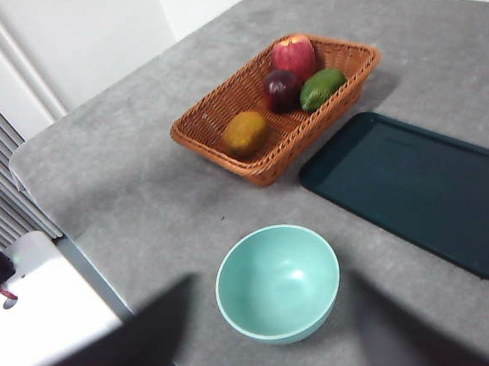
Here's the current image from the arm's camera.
### I'm about to grab the yellow-brown fruit at pixel x=245, y=134. How wide is it?
(A) 65 mm
(B) 38 mm
(A)

### In the actual world, the tray at pixel x=432, y=193 is how far from the empty bowl at pixel x=278, y=281?
(A) 306 mm
(B) 205 mm
(B)

### Tell me the distance between the yellow-brown fruit at pixel x=245, y=134 and the basket at pixel x=212, y=116.
(A) 899 mm
(B) 219 mm
(C) 108 mm
(D) 444 mm
(C)

